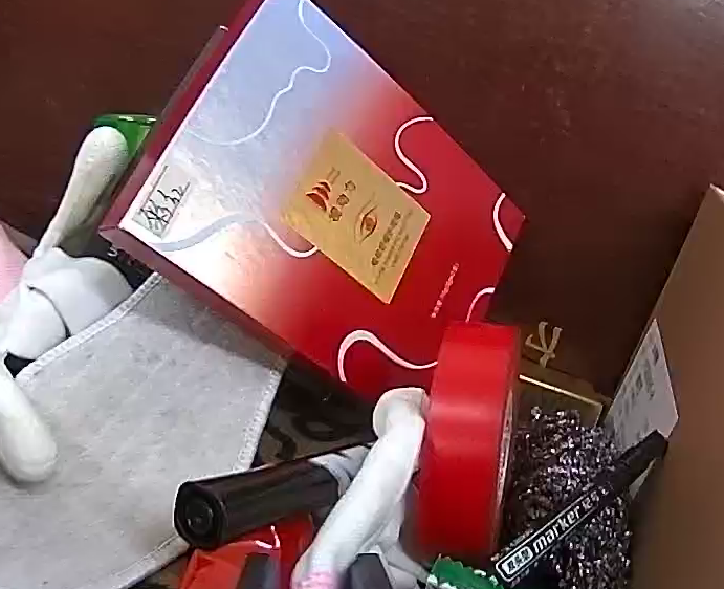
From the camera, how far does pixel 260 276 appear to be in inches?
9.32

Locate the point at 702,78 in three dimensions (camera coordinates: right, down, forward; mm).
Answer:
(139, -91, 291)

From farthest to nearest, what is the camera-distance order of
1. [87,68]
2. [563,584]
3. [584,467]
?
1. [87,68]
2. [584,467]
3. [563,584]

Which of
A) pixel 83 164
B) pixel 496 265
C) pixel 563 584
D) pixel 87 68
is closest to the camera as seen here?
pixel 563 584

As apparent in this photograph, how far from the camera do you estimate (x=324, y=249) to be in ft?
0.814

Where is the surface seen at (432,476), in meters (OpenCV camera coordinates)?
(0.017, 0.044, 0.187)

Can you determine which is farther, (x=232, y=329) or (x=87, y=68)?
(x=87, y=68)

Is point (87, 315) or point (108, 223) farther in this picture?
point (87, 315)

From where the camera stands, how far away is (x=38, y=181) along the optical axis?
14.19 inches

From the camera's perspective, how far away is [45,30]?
33.9 centimetres

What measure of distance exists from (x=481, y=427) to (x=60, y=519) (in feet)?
0.366

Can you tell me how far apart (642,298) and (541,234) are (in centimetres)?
5.2

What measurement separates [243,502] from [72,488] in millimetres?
68

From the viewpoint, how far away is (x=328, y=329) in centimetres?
25.0

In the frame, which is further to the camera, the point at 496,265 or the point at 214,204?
the point at 496,265

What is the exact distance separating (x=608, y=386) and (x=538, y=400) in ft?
0.182

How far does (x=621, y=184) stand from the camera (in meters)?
0.311

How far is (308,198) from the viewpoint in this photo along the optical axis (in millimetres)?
245

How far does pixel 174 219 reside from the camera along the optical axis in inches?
8.71

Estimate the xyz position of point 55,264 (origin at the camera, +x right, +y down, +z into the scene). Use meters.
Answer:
(-0.102, -0.012, 0.249)

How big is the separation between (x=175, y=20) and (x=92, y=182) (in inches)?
4.12

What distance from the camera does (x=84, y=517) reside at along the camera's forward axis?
19.3 cm

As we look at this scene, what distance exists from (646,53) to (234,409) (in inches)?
8.36
